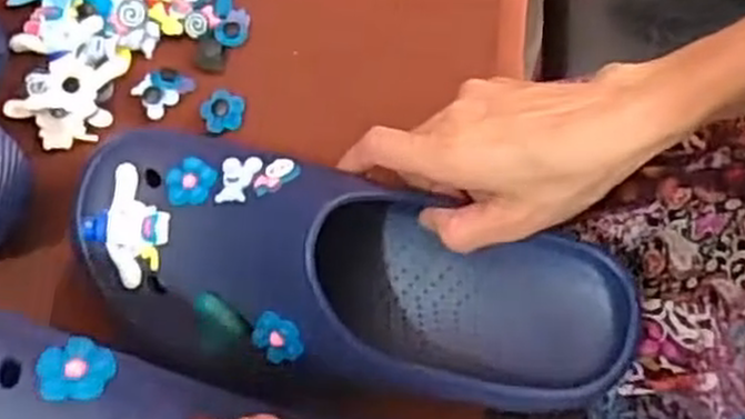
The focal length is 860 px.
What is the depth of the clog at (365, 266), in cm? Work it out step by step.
Edge pixels: (73, 220), (629, 365)
Actual span: about 27.8 cm
Span in the image = sqrt((629 - 73)^2 + (365 - 220)^2) = 575 px
Distance from the camera = focal length * actual span / span in the image = 860 * 27.8 / 575 = 41.6 cm
